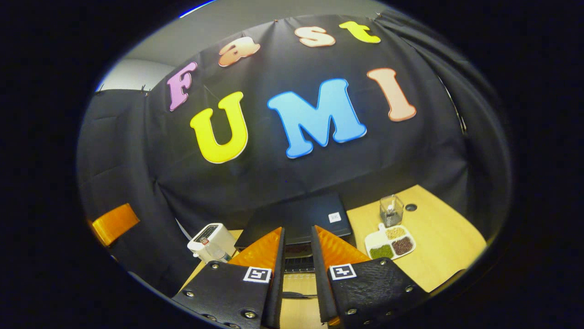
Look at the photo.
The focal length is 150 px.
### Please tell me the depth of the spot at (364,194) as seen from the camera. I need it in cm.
61.0 centimetres

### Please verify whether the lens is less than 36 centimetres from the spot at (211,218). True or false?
False

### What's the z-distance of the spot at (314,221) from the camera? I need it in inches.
15.5 inches

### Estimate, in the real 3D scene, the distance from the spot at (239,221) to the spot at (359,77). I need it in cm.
98.4 centimetres

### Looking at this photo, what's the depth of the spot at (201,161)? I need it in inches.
24.8 inches

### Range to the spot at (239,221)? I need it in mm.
692 millimetres

